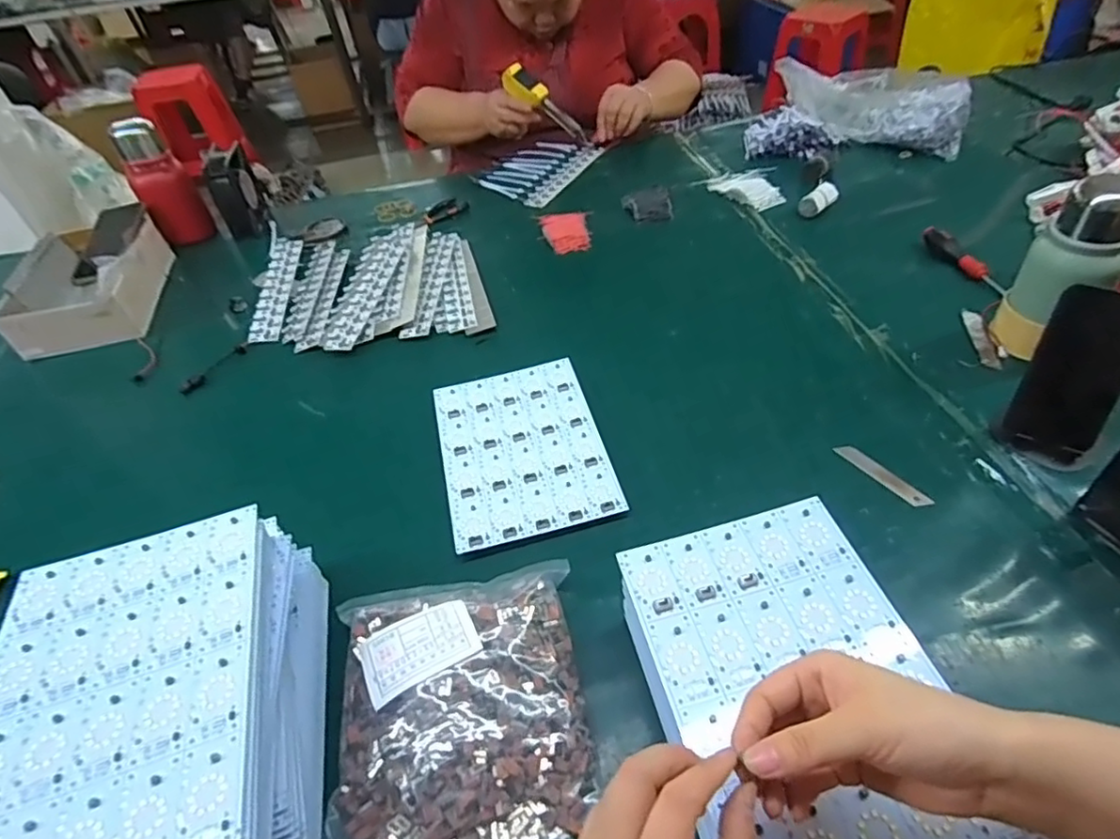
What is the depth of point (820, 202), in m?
0.919
